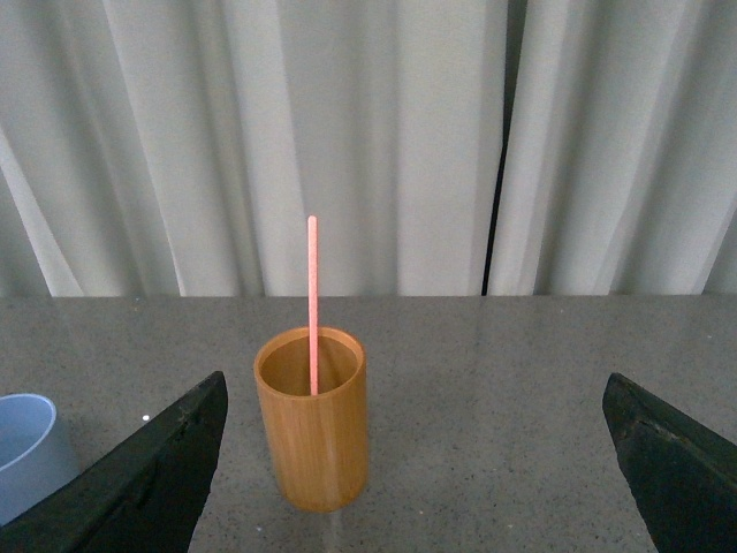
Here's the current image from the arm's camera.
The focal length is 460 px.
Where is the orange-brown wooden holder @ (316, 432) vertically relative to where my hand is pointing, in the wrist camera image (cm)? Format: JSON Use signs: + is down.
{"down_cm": 17.8}

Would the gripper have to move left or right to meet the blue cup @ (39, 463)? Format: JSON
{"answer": "left"}

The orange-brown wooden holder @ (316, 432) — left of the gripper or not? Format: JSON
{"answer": true}

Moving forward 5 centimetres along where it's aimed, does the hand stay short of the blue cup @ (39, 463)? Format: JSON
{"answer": true}

